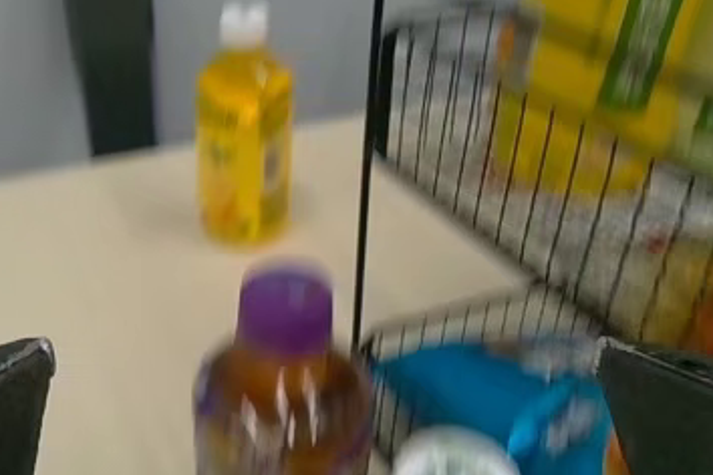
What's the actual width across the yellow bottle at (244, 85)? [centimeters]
Roughly 5.9 cm.
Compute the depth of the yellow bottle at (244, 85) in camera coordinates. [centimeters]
Roughly 48.2 cm.
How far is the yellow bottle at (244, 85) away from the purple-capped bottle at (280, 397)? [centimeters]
Roughly 28.2 cm.
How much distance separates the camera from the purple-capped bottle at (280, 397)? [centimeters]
Roughly 24.9 cm.
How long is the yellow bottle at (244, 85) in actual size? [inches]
Roughly 6.0 in.
